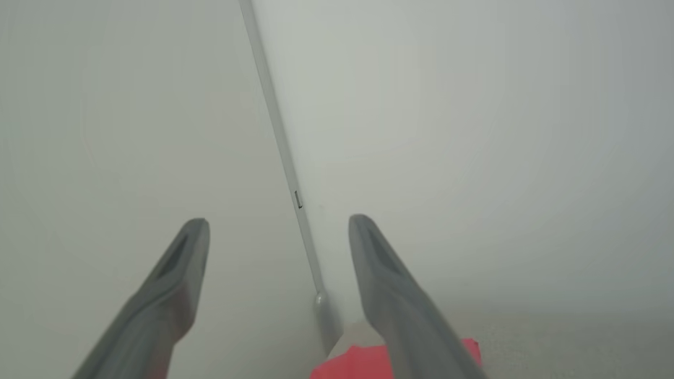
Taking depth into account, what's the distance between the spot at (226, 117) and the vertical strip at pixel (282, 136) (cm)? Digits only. 14.2
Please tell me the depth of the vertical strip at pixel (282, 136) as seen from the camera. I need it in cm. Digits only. 64.0
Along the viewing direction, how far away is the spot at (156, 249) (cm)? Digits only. 40.1
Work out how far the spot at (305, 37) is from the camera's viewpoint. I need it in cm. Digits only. 57.5
